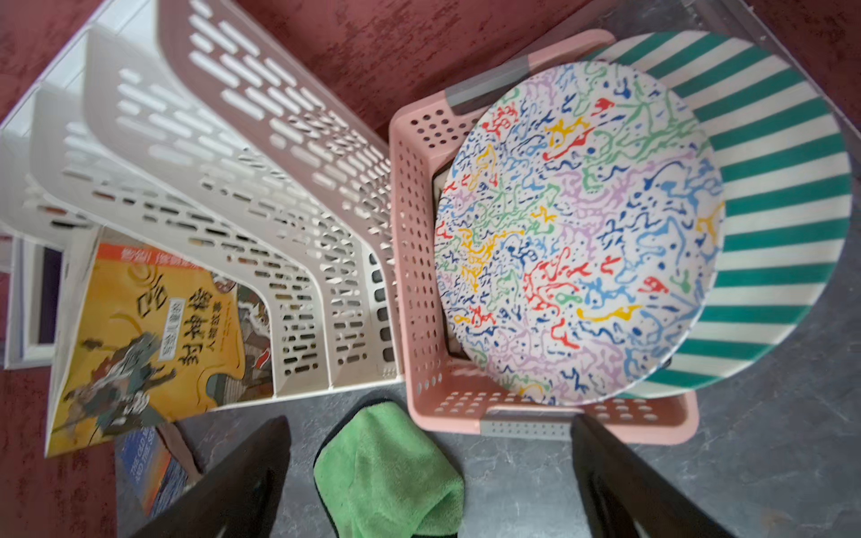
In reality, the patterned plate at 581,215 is 250 mm wide.
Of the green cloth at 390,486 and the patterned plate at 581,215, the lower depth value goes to the patterned plate.
